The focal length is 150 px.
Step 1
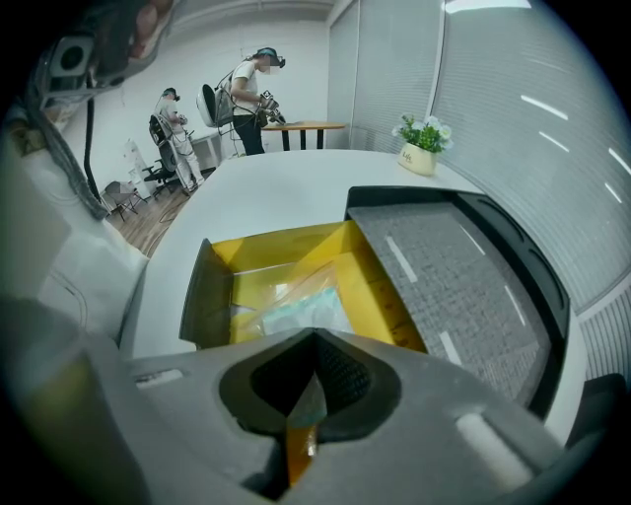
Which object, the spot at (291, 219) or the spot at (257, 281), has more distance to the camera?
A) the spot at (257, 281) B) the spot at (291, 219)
B
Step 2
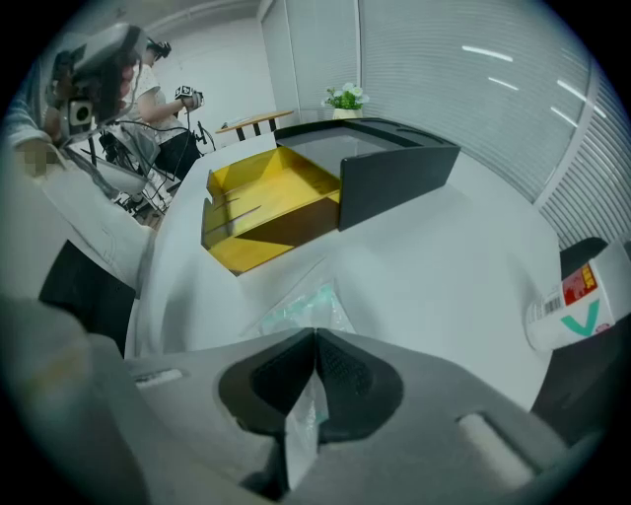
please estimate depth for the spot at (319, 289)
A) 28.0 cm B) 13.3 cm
B
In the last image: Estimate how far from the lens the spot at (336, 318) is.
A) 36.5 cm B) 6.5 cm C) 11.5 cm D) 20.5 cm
C
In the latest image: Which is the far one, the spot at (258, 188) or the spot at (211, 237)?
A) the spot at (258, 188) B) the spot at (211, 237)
A
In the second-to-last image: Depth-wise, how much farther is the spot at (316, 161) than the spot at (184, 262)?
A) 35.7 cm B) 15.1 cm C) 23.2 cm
C
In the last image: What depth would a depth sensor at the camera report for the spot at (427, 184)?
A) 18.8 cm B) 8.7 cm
A
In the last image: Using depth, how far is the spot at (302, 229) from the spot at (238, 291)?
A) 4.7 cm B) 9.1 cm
B
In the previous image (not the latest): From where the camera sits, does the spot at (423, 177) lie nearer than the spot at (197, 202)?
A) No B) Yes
A
